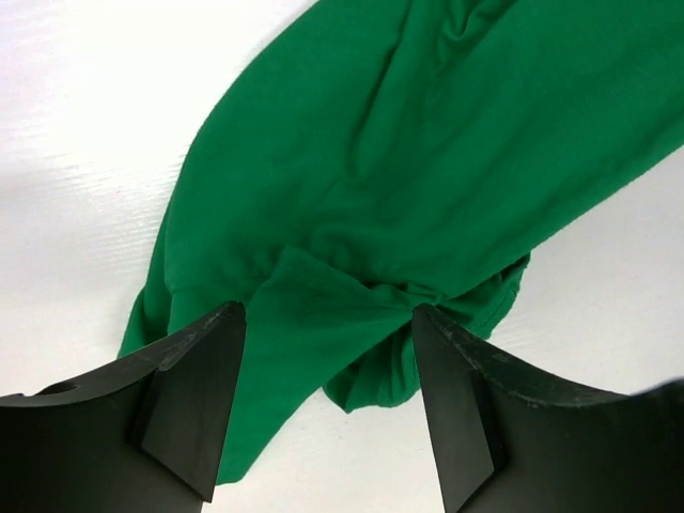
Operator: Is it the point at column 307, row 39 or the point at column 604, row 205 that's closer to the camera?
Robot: The point at column 307, row 39 is the nearer one.
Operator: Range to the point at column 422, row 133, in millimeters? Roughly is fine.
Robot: The depth is 205 millimeters.
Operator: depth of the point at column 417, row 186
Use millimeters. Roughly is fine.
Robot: It's roughly 207 millimeters from the lens.
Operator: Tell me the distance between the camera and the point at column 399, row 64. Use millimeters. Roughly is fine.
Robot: I'd say 196 millimeters.
